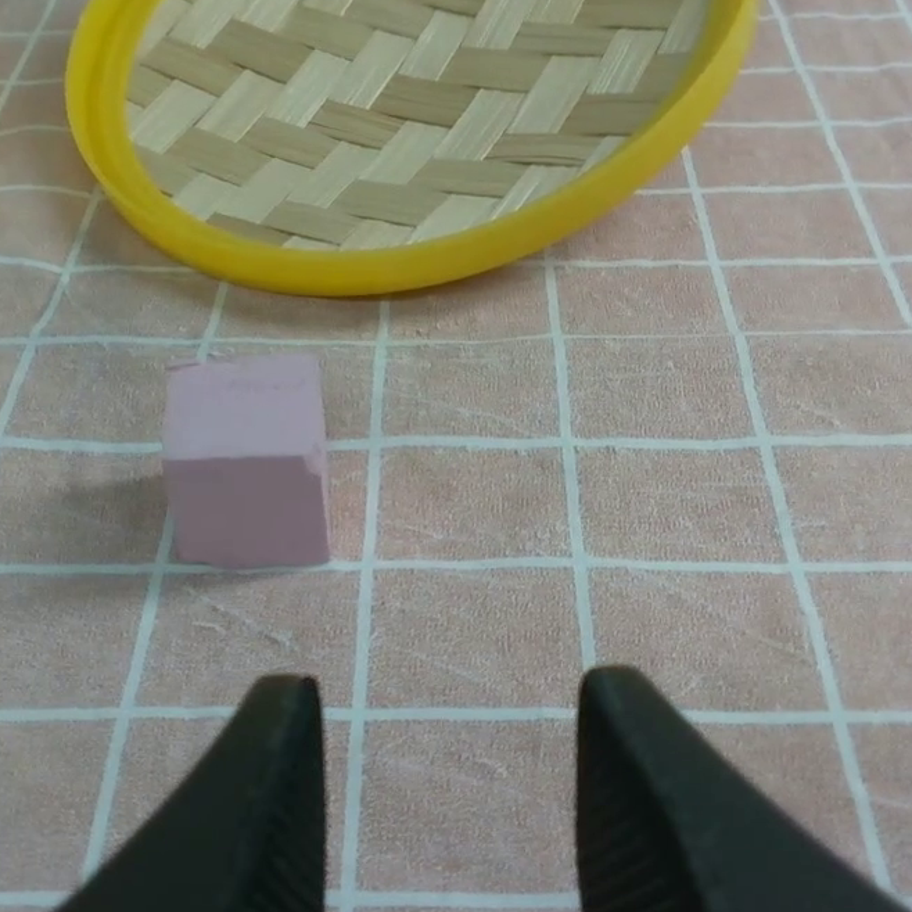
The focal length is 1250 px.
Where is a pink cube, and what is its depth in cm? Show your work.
Pixel: (247, 484)
Opposite edges: (239, 360), (251, 567)
Span in the image = sqrt((251 - 239)^2 + (567 - 360)^2) = 207 px
Physical span: about 4.8 cm
Depth = focal length * physical span / span in the image = 1250 * 4.8 / 207 = 29.0 cm
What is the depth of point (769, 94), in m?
0.442
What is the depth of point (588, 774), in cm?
10.9
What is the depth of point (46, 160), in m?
0.432
